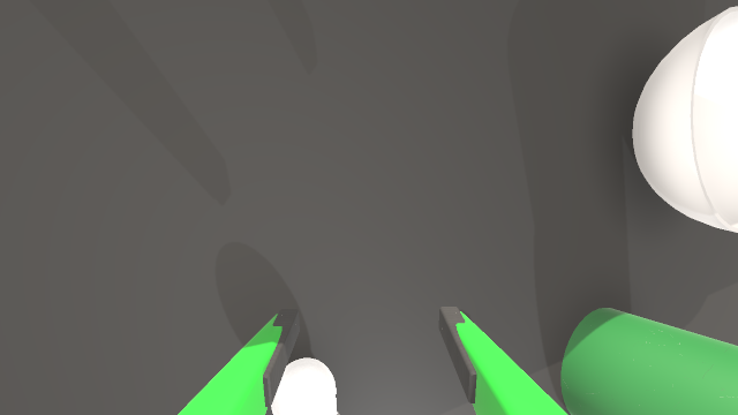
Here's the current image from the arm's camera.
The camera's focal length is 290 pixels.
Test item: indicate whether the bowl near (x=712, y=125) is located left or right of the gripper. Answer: right
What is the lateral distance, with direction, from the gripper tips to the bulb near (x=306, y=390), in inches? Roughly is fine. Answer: left 1 inch
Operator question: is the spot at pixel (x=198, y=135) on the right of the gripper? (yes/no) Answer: no
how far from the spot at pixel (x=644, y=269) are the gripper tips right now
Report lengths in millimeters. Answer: roughly 269 millimeters
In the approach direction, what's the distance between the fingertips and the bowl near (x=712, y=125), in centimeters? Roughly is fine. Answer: roughly 16 centimeters
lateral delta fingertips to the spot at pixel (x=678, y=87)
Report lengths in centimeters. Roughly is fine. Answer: right 19 centimeters
